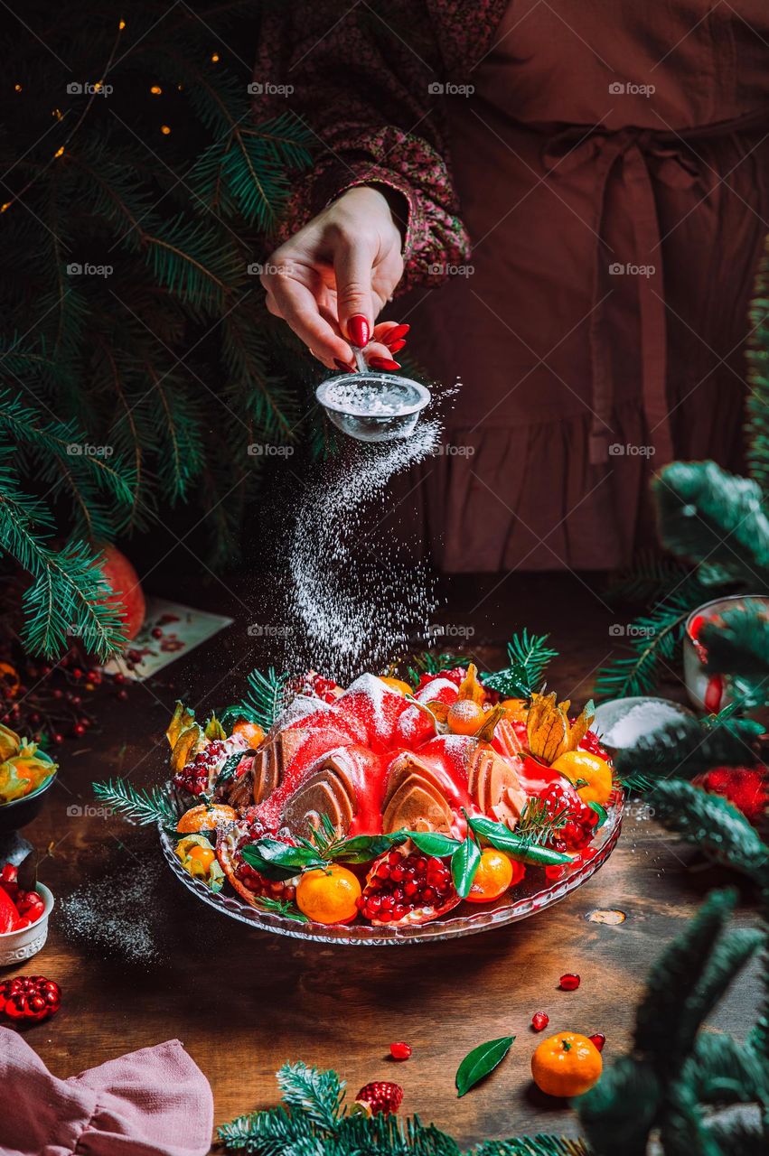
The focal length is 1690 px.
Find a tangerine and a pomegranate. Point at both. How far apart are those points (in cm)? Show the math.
Tangerine: at (567, 1065), depth: about 110.0 cm
Pomegranate: at (407, 889), depth: about 118.1 cm
Offset across the image: about 14.3 cm
Depth offset = 118.1 - 110.0 = 8.1 cm
Straight-line distance = sqrt(offset across the image^2 + depth offset^2) = sqrt(14.3^2 + 8.1^2) = 16.4 cm
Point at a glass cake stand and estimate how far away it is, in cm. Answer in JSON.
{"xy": [416, 934], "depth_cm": 116.0}
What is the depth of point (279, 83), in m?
1.615
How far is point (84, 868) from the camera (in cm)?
134.4
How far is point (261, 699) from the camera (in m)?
1.448
